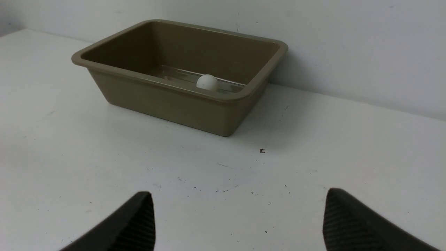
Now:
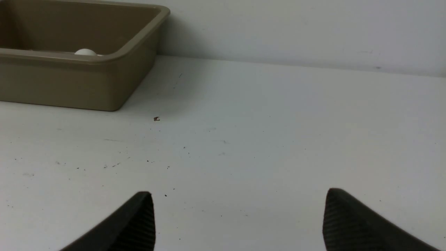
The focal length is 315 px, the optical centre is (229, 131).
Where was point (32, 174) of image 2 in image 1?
[160, 185]
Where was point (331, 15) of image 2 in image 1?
out of view
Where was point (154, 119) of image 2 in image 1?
[260, 151]
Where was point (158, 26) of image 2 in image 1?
[277, 64]
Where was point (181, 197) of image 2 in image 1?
[279, 237]
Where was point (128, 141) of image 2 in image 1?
[236, 169]
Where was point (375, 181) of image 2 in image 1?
out of view
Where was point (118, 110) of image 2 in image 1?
[230, 136]
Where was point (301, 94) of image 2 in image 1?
[411, 147]
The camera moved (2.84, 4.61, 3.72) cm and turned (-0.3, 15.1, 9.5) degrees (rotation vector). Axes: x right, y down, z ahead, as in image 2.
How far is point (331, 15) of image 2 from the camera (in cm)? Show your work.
Match in image 1: out of view, so can't triangulate
Depth by eye: about 54.0 cm
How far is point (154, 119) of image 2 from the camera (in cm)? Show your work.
Match in image 1: (260, 151)
Lens distortion: small
Corrected for the turn = (260, 151) rotated by (0.3, -15.1, -9.5) degrees = (180, 151)
Shift in y = 151 - 119 = 32 px
Pixels from centre = 151 - 131 = 20 px
Depth = (focal length * move down - pixels from centre * move ahead) / shift = (315 * 4.61 - 20 * 3.72) / 32 = (1452.15 - 74.4) / 32 = 1377.75 / 32 = 43.1 cm
